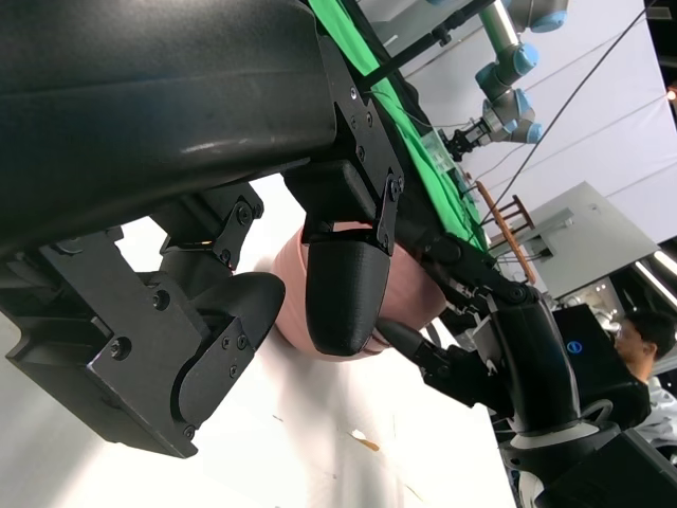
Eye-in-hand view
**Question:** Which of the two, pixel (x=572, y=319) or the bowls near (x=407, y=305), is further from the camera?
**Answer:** Pixel (x=572, y=319), it's more distant.

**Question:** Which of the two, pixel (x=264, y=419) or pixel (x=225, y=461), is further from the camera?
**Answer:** Pixel (x=264, y=419), it's more distant.

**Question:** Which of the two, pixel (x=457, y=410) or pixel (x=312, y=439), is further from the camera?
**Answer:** Pixel (x=457, y=410), it's more distant.

